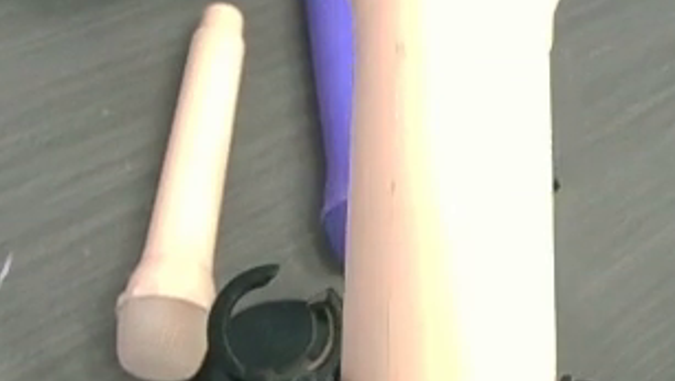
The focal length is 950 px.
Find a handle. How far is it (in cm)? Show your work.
Position in the image: (447, 186)
Opposite edges: (346, 275), (552, 275)
Apparent span = 552 − 346 = 206 px
Real span ≈ 3.1 cm
Distance = focal length × real span ÷ apparent span = 950 × 3.1 ÷ 206 = 14.3 cm
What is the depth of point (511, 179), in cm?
14.4
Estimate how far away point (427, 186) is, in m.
0.140
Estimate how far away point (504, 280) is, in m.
0.137
